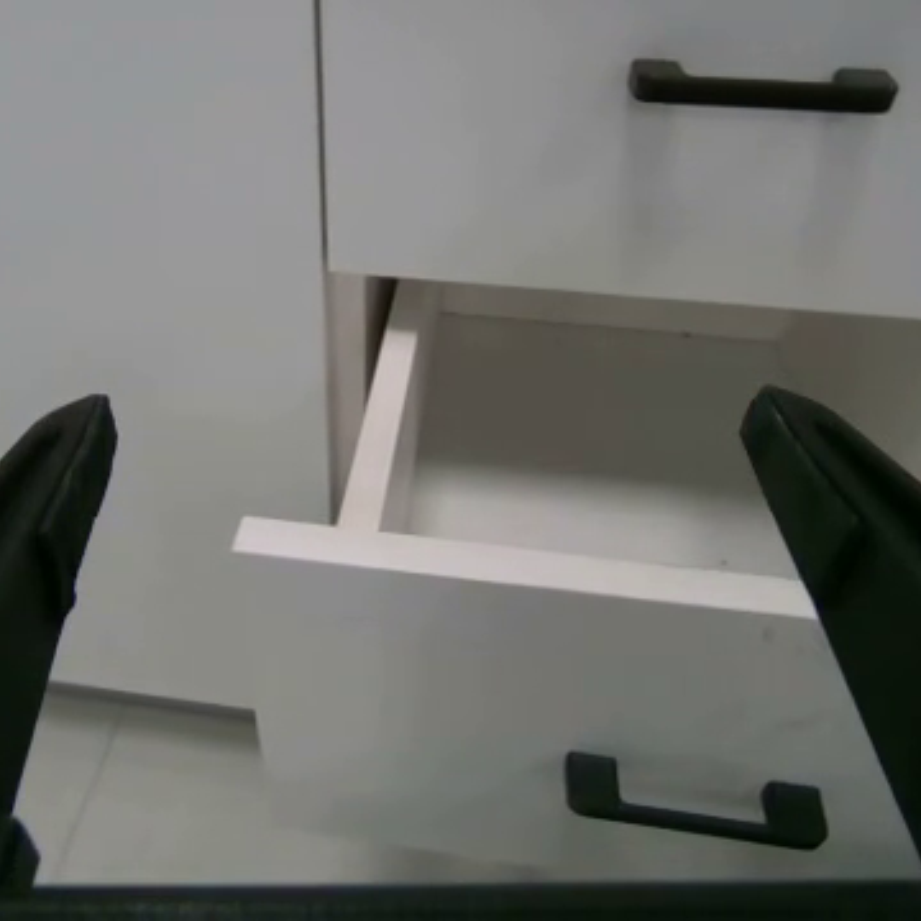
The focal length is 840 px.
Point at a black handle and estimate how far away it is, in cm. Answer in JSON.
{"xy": [763, 88], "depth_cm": 32.9}
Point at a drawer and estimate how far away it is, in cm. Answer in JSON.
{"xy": [587, 692], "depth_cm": 32.3}
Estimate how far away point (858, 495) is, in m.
0.105
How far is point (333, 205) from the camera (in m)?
0.405
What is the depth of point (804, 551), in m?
0.115
